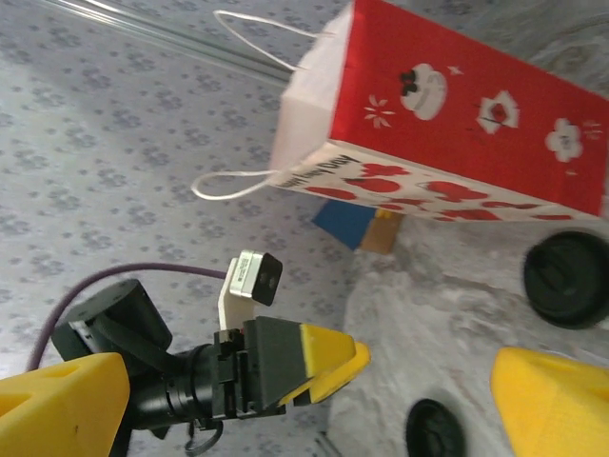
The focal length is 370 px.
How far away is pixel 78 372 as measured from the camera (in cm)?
7.8

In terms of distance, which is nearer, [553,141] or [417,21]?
[417,21]

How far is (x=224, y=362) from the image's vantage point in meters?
0.259

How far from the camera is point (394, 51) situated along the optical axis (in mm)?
265

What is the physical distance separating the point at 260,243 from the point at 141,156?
28.0 cm

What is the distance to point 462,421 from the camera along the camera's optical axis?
0.428 m

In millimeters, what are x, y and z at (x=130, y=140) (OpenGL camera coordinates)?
(-328, 166, -693)

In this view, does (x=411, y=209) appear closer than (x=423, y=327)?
Yes

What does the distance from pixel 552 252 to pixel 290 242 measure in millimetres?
509

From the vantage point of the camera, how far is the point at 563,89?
31.6cm

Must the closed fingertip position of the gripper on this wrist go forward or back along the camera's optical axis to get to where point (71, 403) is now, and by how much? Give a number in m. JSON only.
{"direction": "back", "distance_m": 0.020}

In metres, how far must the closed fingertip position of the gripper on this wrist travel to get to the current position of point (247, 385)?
0.180

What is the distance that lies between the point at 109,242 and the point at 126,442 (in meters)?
0.452

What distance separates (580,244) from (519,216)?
0.212ft

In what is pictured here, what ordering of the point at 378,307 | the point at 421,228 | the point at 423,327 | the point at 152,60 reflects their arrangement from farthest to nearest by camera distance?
1. the point at 152,60
2. the point at 378,307
3. the point at 421,228
4. the point at 423,327

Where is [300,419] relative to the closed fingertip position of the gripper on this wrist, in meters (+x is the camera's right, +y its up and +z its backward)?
(-0.013, -0.356, -0.667)

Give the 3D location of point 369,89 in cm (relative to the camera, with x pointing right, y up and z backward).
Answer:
(4.4, 9.6, -25.6)

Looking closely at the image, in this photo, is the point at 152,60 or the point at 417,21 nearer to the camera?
the point at 417,21

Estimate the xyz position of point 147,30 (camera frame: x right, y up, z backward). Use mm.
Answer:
(-298, 372, -691)

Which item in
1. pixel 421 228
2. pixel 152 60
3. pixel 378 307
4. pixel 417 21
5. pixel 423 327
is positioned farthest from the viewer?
pixel 152 60

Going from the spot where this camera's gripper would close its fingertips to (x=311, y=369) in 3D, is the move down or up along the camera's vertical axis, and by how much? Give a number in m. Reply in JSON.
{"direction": "down", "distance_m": 0.054}

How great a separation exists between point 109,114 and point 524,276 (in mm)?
711

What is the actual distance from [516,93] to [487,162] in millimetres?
65

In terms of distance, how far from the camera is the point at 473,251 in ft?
1.527

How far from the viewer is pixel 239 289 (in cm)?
31.0

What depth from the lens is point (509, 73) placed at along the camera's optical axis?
297mm

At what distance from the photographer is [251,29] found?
0.687 meters
